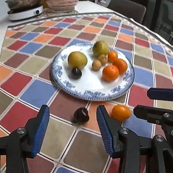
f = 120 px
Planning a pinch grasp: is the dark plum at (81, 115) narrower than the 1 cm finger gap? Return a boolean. false
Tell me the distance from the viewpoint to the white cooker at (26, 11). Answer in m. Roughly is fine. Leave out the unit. 0.61
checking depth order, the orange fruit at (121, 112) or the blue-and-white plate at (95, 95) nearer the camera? orange fruit
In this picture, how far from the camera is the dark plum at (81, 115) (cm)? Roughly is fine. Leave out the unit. 20
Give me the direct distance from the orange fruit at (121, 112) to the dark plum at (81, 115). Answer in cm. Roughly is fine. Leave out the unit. 7
